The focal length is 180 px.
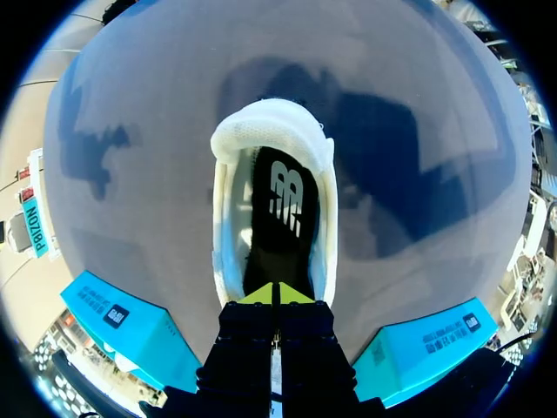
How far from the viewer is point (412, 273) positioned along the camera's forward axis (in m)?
0.21

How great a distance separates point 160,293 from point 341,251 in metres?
0.31

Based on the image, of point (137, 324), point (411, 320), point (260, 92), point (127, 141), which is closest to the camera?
point (260, 92)

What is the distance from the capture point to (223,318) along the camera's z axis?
70 mm

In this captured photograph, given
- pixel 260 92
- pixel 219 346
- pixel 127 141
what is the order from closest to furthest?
pixel 219 346 < pixel 260 92 < pixel 127 141

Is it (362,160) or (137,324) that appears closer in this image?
(362,160)

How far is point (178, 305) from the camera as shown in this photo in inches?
10.46

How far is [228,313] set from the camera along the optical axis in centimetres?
7.3

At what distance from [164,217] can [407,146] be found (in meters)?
0.30

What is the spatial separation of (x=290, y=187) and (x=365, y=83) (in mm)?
140

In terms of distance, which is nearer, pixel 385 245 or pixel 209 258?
pixel 385 245

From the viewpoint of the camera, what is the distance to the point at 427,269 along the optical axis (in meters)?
0.20

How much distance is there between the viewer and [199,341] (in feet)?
1.01

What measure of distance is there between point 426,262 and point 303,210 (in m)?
0.23

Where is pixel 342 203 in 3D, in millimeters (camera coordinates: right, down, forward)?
(68, -10, 183)

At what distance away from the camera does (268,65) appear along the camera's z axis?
0.14 meters

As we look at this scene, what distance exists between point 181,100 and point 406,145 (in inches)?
9.97

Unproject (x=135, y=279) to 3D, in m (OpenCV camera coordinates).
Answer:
(-0.273, 0.127, 0.260)

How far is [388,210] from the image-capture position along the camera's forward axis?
0.591ft

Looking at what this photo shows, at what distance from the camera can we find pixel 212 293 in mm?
243

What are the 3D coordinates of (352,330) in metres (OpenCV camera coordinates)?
(0.132, 0.204, 0.254)

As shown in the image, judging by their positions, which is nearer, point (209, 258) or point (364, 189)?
point (364, 189)

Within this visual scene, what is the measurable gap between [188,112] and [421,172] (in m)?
0.27
